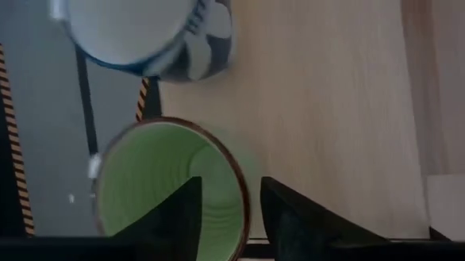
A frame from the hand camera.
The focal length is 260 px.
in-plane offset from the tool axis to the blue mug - Left 3.4 cm / up 6.1 cm
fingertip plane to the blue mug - 3.2 cm
